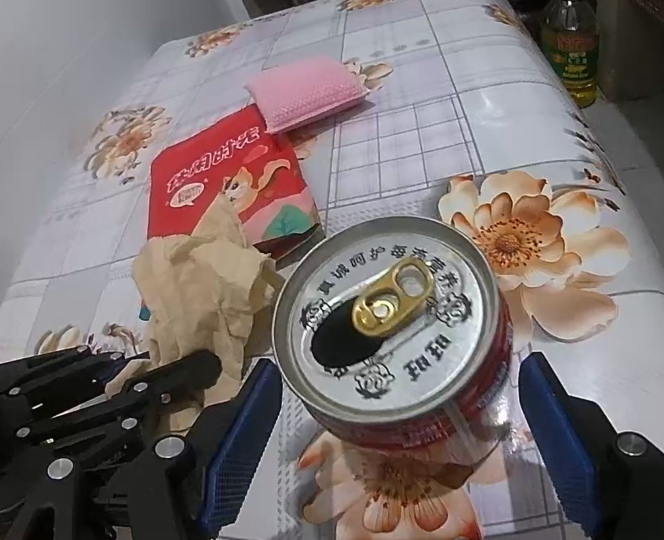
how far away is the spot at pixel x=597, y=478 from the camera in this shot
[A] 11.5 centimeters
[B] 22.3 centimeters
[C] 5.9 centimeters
C
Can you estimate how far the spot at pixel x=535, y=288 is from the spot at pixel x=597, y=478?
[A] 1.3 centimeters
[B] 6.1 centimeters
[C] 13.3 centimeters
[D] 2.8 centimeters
C
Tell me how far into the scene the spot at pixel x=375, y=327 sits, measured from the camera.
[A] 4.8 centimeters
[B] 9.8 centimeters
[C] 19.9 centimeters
B
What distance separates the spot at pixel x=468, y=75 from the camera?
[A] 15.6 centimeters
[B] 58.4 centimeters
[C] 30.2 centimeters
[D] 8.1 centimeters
C
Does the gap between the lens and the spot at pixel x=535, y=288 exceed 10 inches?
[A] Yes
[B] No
B
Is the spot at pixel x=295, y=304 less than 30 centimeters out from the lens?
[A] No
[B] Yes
B
